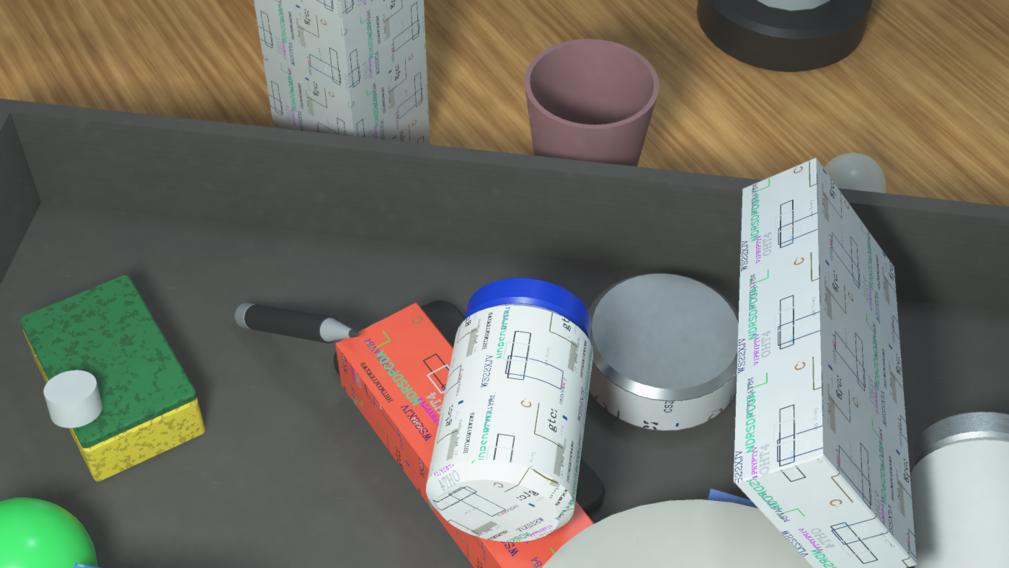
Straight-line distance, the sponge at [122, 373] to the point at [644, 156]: 345 millimetres.
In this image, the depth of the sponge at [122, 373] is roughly 718 millimetres.
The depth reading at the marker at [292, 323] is 736 millimetres.
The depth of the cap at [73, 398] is 683 millimetres.
